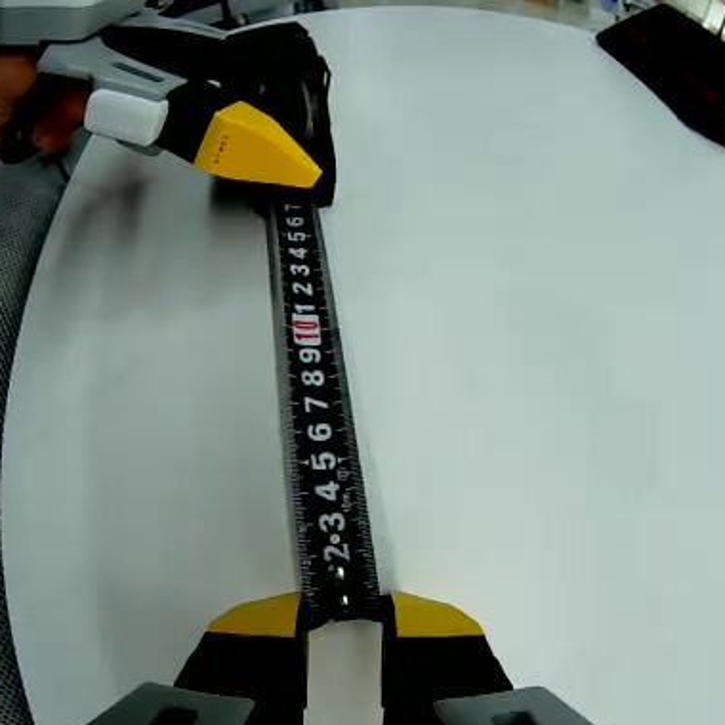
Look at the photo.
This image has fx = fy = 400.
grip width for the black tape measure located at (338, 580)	2 centimetres
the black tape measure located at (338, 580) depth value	11 centimetres
